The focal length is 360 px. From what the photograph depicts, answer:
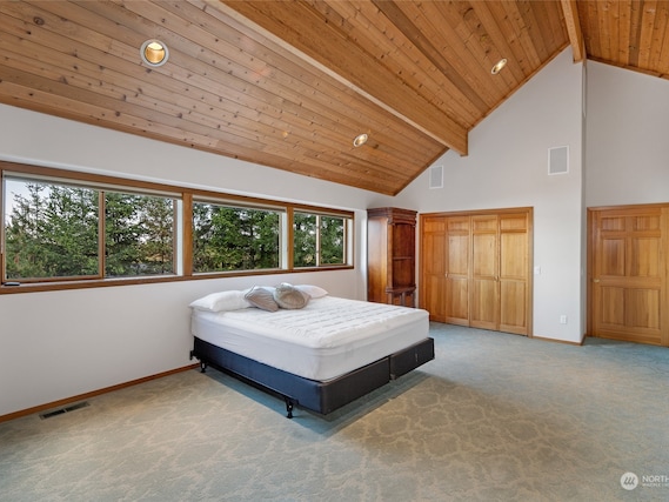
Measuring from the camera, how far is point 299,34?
2.90 m

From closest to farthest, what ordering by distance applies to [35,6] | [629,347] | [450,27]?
1. [35,6]
2. [450,27]
3. [629,347]

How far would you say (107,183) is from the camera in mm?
3437

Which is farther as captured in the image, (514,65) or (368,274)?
(368,274)

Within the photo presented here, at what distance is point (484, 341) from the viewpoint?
5253 millimetres

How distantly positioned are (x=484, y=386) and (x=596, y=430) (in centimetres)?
98

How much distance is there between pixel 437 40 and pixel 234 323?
143 inches

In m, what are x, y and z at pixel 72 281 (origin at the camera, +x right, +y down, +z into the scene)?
(-2.40, 0.28, 3.28)

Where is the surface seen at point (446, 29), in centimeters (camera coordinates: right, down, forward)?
(117, -232, 379)

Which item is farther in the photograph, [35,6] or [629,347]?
[629,347]

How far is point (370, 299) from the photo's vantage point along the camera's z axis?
20.9ft

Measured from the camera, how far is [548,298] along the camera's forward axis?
5.32m

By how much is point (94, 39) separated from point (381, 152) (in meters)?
3.83

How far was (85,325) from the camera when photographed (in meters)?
3.26

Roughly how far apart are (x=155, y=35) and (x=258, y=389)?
3.10m

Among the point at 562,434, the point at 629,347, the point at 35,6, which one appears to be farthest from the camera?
the point at 629,347

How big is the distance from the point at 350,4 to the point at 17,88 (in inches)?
104

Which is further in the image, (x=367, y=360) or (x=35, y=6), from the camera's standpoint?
(x=367, y=360)

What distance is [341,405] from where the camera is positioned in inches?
110

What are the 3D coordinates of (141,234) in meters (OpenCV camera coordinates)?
(-2.07, -0.18, 3.85)

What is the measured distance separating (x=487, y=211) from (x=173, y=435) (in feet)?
17.5

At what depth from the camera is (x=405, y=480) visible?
215 cm

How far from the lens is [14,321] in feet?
9.50
